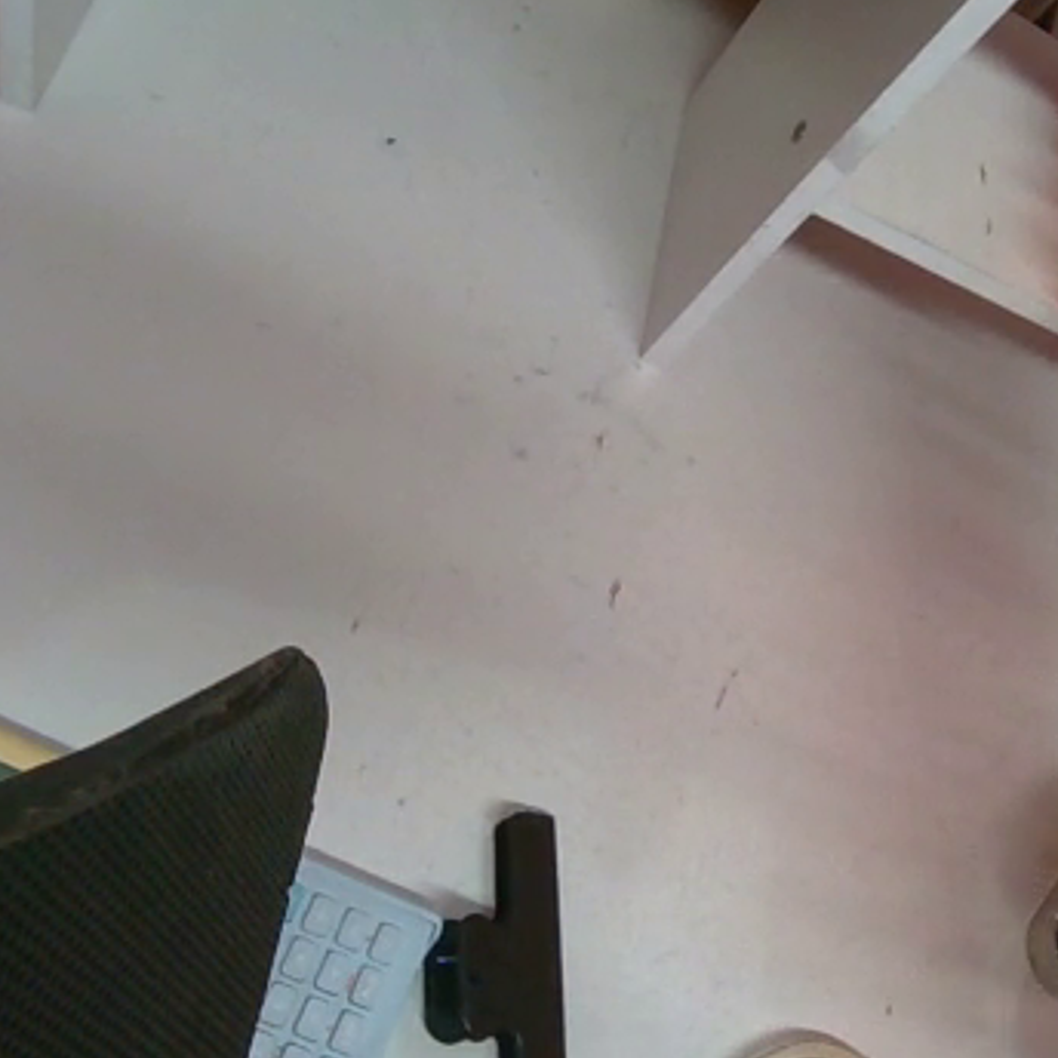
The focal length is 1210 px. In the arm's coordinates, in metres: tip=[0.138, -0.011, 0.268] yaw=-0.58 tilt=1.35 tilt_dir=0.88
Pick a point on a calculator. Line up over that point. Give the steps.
Calculator: pixel (358, 936)
Spot straight below the gripper: (288, 926)
Gap right in the image ≈ 0.017 m
Gap up in the image ≈ -0.003 m
Image right, in the arm's axes = (cos(yaw), sin(yaw)) = (cos(-0.58), sin(-0.58)) = (0.836, -0.548)
Image up, in the arm's axes = (-sin(yaw), cos(yaw)) = (0.548, 0.836)
Move = gap right × image right + gap up × image up = 0.017 × (0.836, -0.548) + (-0.003) × (0.548, 0.836) = (0.013, -0.012) m
Target = tip + move = (0.138, -0.011) + (0.013, -0.012) = (0.151, -0.023) m
Length of the move = √(0.013² + (-0.012)²) = 0.018 m
Lined up already (within 0.02 m)? 0.018 < 0.02, so yes
